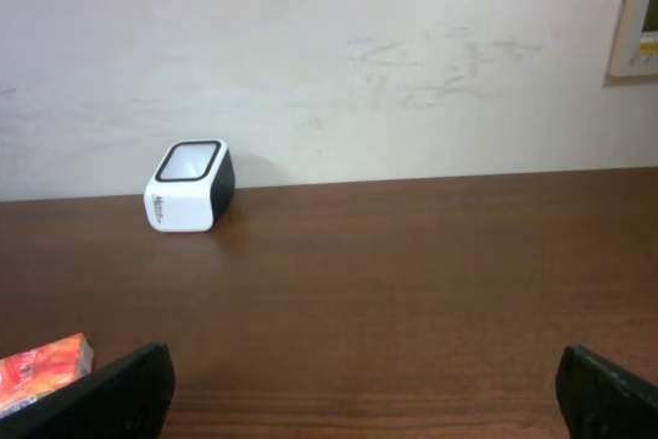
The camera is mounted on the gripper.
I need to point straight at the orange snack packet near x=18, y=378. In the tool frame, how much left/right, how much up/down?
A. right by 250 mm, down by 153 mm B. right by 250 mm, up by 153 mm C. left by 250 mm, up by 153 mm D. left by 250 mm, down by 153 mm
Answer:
D
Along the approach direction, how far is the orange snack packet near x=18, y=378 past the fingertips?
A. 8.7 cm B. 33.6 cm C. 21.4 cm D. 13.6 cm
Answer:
D
